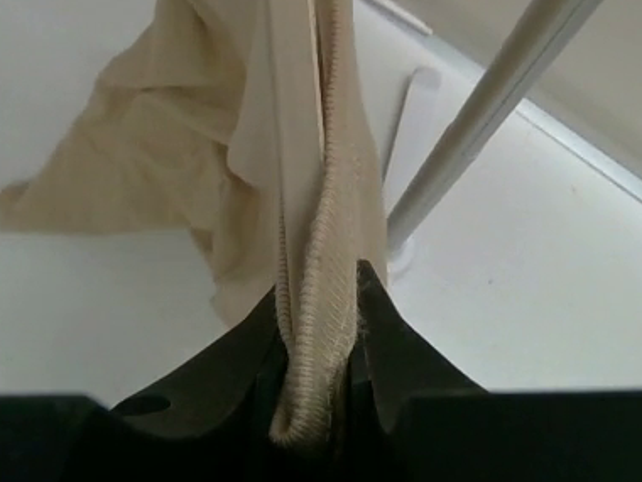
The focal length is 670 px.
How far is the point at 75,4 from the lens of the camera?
64.1 cm

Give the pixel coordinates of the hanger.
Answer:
(286, 32)

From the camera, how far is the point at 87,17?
640mm

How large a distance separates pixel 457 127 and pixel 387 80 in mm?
350

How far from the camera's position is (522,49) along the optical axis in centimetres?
25.2

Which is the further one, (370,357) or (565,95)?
(565,95)

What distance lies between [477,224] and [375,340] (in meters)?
0.56

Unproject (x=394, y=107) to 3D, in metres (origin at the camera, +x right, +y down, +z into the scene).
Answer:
(0.074, -0.134, 0.659)

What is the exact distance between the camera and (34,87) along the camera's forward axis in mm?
615

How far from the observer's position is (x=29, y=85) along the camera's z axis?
0.61 m

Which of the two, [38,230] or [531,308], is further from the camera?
[531,308]

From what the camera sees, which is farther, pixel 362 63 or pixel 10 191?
pixel 362 63

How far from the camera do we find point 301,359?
3.67 inches

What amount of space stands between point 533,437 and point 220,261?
541 millimetres

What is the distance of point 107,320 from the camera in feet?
1.87

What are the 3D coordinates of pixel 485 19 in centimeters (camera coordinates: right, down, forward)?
(16.4, -22.1, 64.5)

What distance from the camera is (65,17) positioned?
2.087ft

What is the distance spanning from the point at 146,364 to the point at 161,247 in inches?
3.90
